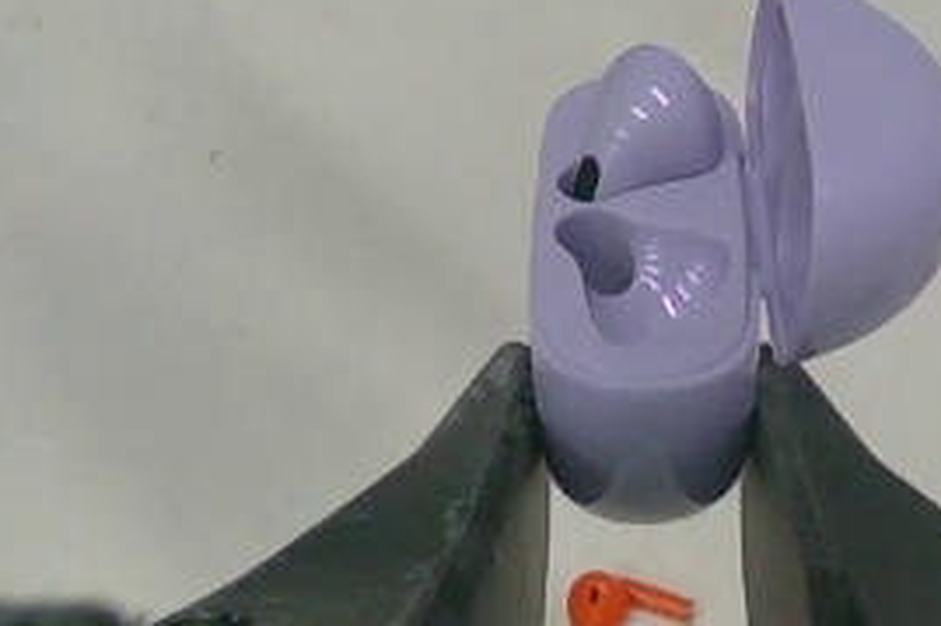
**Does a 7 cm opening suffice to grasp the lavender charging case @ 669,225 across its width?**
yes

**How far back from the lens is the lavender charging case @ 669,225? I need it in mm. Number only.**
124

